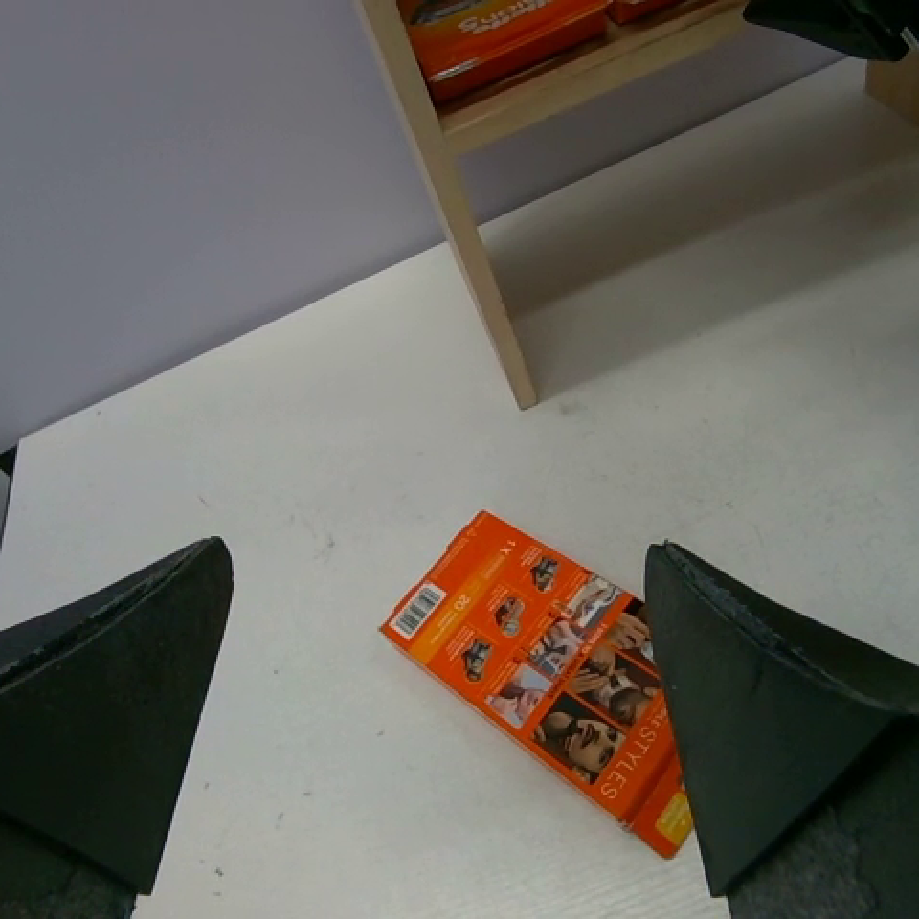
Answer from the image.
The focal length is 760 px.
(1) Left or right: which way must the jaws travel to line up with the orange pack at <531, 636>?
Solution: Easy: right.
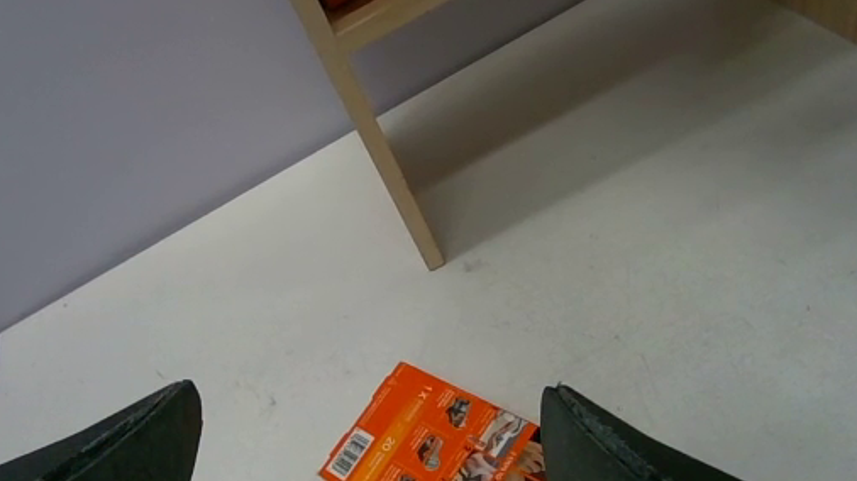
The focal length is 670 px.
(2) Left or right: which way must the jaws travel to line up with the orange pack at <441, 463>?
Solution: Easy: right.
